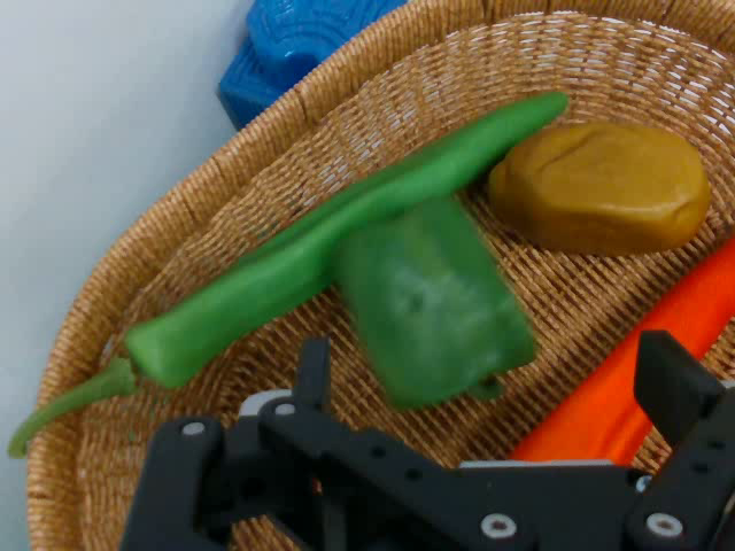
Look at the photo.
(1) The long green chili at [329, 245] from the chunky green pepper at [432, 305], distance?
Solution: Roughly 6.2 cm in a straight line.
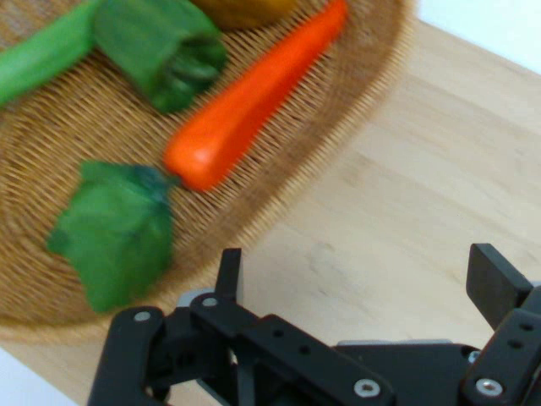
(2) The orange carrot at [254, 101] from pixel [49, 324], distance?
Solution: Roughly 18.8 cm in a straight line.
